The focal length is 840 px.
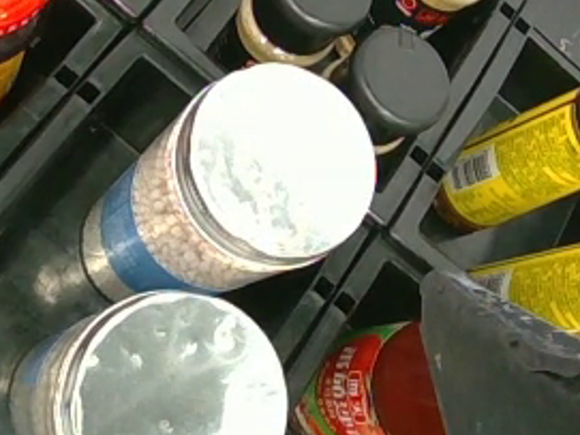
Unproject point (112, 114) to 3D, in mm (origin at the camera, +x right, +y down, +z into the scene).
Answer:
(-77, -45, 353)

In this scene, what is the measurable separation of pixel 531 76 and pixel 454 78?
110mm

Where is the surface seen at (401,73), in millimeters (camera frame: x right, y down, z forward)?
(39, -52, 304)

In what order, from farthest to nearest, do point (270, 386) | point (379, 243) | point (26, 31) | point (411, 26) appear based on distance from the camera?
point (411, 26) > point (379, 243) > point (26, 31) > point (270, 386)

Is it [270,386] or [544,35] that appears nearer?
[270,386]

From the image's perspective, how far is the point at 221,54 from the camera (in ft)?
1.122

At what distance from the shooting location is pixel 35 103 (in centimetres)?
28.2

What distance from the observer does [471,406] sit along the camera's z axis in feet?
0.424

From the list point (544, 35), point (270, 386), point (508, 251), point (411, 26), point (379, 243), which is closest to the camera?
point (270, 386)

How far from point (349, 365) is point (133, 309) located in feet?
0.438

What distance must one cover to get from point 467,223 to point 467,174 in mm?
31

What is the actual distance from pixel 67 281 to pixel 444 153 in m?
0.165

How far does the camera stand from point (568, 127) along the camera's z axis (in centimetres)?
34.3

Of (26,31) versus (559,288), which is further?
(559,288)

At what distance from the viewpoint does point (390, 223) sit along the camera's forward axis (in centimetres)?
32.5

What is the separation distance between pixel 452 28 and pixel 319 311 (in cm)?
15.5

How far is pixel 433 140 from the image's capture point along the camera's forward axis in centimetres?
34.0

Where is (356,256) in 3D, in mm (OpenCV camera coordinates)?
(24, 14, 323)

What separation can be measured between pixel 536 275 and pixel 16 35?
229 millimetres

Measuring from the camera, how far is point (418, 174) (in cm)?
33.5

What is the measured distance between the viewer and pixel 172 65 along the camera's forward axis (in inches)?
11.94

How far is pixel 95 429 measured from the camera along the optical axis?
198 millimetres

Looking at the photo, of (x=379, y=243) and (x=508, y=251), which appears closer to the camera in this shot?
(x=379, y=243)
